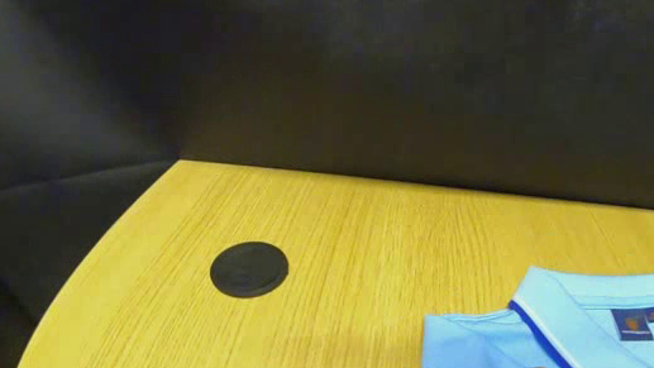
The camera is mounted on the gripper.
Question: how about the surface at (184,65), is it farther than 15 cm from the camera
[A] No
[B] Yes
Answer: [B]

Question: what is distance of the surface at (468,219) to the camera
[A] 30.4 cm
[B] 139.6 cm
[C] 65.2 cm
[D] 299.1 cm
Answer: [A]

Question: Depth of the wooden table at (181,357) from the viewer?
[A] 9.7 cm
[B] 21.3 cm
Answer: [B]

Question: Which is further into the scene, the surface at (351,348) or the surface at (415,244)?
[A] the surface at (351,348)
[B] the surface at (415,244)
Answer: [B]

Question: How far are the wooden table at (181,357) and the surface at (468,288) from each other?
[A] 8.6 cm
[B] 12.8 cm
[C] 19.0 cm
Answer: [C]

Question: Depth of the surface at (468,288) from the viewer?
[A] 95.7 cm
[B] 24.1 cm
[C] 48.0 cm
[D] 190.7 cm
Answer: [B]

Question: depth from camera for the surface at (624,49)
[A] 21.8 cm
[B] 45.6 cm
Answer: [A]

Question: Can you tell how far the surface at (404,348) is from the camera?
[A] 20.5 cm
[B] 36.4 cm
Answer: [A]

